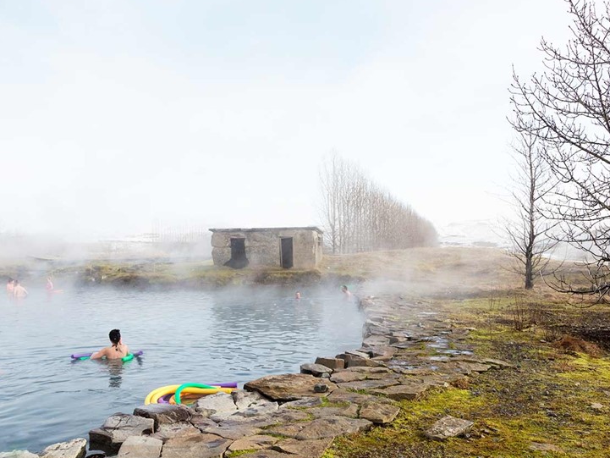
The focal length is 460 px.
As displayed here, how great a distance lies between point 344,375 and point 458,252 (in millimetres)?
28818

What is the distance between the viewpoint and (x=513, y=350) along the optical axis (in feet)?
26.3

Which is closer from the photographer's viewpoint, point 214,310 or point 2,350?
point 2,350

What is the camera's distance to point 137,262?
3442cm

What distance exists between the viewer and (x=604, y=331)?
364 inches

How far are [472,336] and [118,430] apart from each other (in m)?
7.01

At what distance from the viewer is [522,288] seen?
19107mm

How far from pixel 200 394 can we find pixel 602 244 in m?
7.45

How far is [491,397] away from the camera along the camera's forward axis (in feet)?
17.7

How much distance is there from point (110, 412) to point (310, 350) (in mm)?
5357

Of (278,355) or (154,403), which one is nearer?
(154,403)

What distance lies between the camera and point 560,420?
453 centimetres

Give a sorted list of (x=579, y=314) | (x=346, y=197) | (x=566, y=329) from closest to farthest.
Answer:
1. (x=566, y=329)
2. (x=579, y=314)
3. (x=346, y=197)

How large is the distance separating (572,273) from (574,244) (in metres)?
14.7

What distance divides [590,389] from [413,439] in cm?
279

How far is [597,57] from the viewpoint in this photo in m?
7.94

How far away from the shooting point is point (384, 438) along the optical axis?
14.0 feet

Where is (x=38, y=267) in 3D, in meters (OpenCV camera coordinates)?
(-19.38, 2.79, 33.53)

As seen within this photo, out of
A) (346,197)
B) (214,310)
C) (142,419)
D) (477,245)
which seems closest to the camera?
(142,419)

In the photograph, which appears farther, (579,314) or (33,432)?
(579,314)

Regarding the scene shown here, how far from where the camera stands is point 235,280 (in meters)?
26.0

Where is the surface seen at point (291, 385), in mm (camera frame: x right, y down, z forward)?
(-188, 2161, 6357)

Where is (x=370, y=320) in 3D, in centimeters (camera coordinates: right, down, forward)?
(176, 245, 1239)
